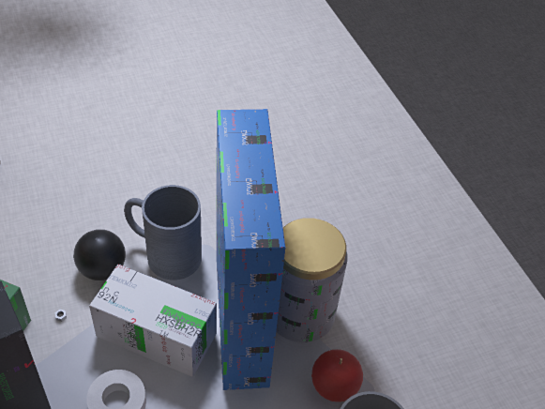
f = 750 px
<question>Check the photo: how much farther is the surface at [485, 228] than the surface at [214, 347]?
[A] 153 millimeters
[B] 77 millimeters
[C] 598 millimeters
[D] 302 millimeters</question>
<answer>[A] 153 millimeters</answer>
<question>How far from the camera would you say the surface at [327, 325] is?
[A] 1484 millimeters
[B] 590 millimeters
[C] 936 millimeters
[D] 2352 millimeters</question>
<answer>[C] 936 millimeters</answer>
<question>Kindly provide the distance between the ball at [98, 254] and the surface at [535, 377].
[A] 1796 millimeters
[B] 563 millimeters
[C] 1006 millimeters</question>
<answer>[B] 563 millimeters</answer>
<question>How far is it from the surface at [327, 325] over to the surface at [183, 337]?
[A] 321 millimeters
[B] 107 millimeters
[C] 186 millimeters</question>
<answer>[C] 186 millimeters</answer>
<question>Estimate how far from the lens the ball at [98, 254] is.
[A] 1934 millimeters
[B] 946 millimeters</question>
<answer>[B] 946 millimeters</answer>
<question>Checking: how far is the surface at [183, 337] from my camera right now?
[A] 1314 millimeters
[B] 863 millimeters</question>
<answer>[B] 863 millimeters</answer>
<question>Less than 3000 millimeters from the camera: is that where the surface at [72, 29] is?
[A] No
[B] Yes</question>
<answer>[B] Yes</answer>
